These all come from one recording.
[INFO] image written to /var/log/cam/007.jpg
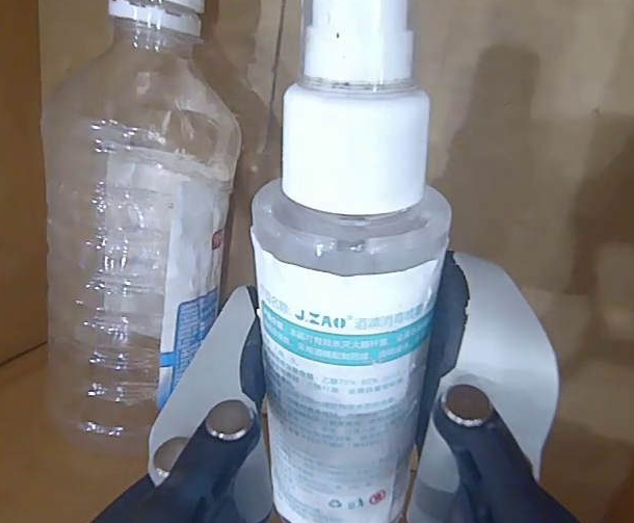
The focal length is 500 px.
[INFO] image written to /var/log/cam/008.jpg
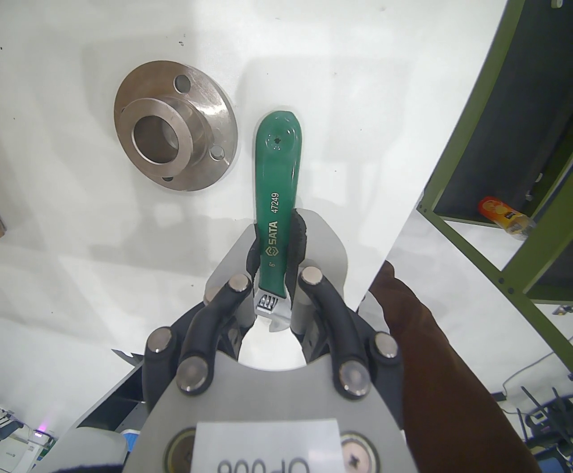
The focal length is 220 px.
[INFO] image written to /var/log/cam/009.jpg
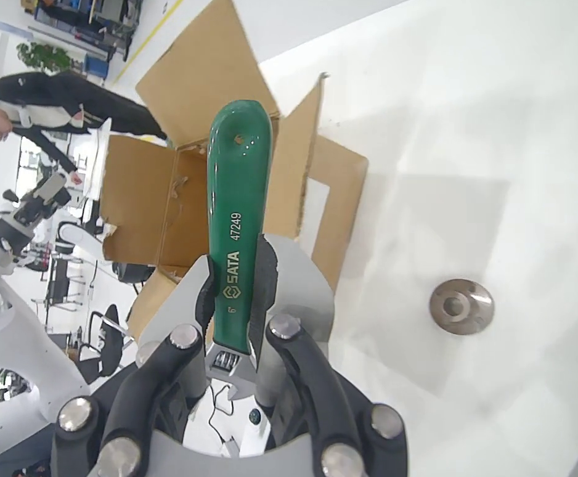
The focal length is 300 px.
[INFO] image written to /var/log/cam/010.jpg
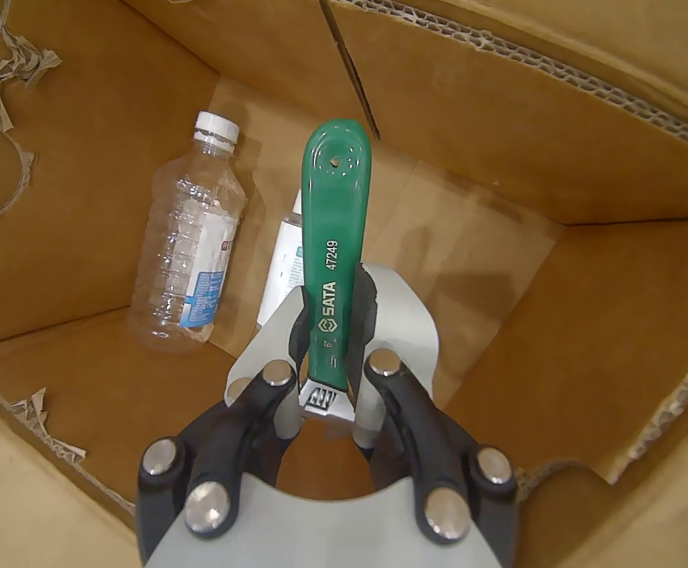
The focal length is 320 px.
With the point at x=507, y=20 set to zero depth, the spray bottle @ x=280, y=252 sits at 15.6 centimetres.
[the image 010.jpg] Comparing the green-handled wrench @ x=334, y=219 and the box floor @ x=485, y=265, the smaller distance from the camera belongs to the green-handled wrench.
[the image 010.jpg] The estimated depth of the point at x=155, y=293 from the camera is 23.8 centimetres.
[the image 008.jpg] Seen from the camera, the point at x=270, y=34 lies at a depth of 7.9 centimetres.
